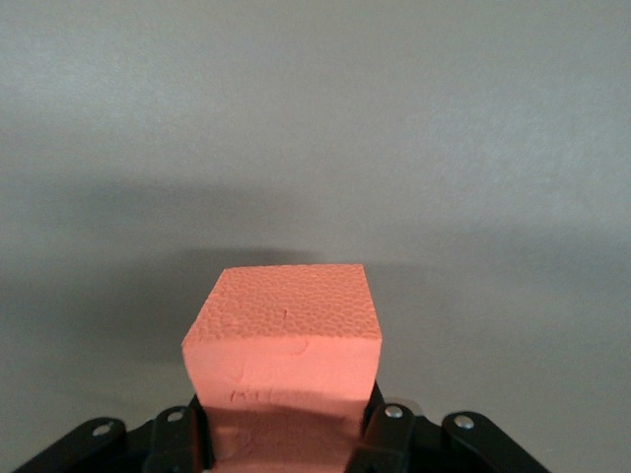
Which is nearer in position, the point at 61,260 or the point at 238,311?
the point at 238,311

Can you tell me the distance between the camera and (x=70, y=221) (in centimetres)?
23.1

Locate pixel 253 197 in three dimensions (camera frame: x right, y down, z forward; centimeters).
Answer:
(-3.7, -2.4, 22.3)

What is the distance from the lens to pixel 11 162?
226 mm

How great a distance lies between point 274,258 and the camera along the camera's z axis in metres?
0.23

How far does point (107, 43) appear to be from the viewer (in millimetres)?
212

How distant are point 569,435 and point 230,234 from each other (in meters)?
0.25

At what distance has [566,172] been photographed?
0.717 ft

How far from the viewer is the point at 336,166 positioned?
22.1 cm

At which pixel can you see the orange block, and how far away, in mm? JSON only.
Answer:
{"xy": [286, 340], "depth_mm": 113}

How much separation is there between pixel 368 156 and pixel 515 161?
85mm

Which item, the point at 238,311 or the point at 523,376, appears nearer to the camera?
the point at 238,311

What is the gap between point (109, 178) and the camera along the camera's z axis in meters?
0.23

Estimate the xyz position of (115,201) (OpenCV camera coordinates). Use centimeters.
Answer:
(-12.1, -2.2, 22.7)

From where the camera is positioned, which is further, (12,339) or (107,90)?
(12,339)

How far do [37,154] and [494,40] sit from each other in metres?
0.27

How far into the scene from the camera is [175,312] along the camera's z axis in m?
0.24

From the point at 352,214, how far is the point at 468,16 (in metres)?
0.13
